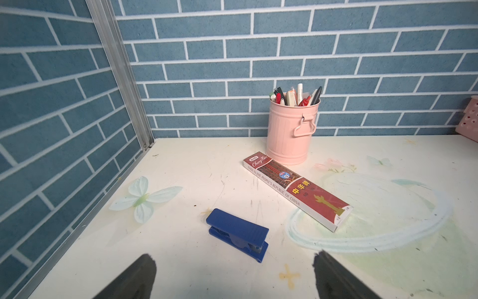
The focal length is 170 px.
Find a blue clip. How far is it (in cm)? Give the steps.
Position in the image: (236, 233)
Opposite edges: (232, 245), (242, 219)
Size in pixels = √((242 - 232)² + (245 - 219)²) = 28 px
Real size ≈ 3.4 cm
Distance from the camera = focal length · real size / size in pixels = 170 · 3.4 / 28 = 20.6 cm
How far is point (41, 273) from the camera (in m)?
0.212
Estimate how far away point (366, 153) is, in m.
0.375
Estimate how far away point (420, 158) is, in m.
0.356
